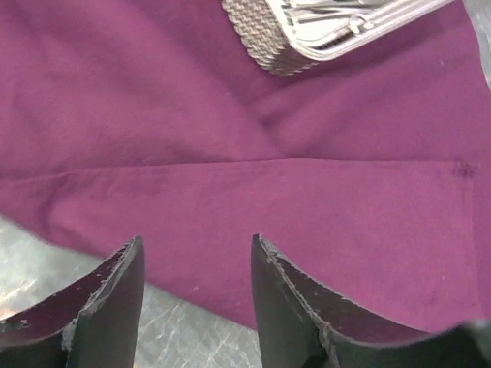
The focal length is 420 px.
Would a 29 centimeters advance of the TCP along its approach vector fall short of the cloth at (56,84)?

no

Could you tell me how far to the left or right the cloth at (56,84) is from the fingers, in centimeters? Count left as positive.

+9.5

